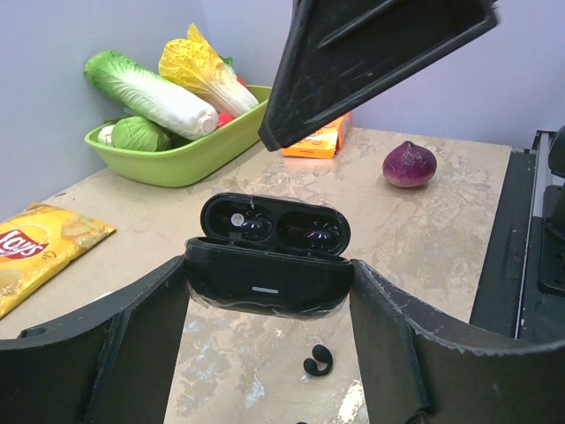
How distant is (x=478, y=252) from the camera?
1.283 feet

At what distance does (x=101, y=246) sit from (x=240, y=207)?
0.43 meters

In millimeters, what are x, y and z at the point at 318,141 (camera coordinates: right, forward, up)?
(54, 621, 132)

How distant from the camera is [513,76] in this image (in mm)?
563

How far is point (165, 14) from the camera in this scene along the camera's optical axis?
73.7cm

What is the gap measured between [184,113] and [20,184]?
0.33 meters

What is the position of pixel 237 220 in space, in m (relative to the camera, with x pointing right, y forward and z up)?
(-0.019, 0.134, -0.002)

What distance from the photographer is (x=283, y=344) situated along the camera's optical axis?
1.061 ft

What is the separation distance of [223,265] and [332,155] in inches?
20.26

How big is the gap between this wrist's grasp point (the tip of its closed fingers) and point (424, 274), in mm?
278

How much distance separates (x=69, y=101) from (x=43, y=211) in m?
0.24

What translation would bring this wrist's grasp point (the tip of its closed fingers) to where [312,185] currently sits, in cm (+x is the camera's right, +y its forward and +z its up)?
(4.7, 40.5, 7.2)

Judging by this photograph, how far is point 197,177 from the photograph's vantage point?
0.59 m

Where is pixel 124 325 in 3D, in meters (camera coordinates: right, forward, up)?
(-0.042, 0.088, -0.029)

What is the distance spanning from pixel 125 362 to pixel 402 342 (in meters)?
0.07

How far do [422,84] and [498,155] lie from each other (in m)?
0.19

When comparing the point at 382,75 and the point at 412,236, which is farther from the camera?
the point at 412,236

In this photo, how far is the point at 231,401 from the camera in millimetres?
286

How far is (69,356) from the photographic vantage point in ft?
0.22

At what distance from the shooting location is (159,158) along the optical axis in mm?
535

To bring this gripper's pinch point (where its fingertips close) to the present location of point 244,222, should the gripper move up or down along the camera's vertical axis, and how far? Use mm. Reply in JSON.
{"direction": "up", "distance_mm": 22}

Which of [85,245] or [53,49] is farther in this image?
[53,49]

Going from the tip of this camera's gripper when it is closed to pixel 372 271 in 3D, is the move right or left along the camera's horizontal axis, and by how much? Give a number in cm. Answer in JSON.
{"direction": "right", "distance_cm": 4.0}

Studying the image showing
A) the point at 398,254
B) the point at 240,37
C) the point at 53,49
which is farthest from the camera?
the point at 240,37

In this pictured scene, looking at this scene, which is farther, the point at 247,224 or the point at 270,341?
the point at 270,341

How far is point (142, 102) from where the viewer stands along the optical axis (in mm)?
575

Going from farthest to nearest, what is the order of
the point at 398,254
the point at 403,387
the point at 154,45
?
the point at 154,45 > the point at 398,254 > the point at 403,387
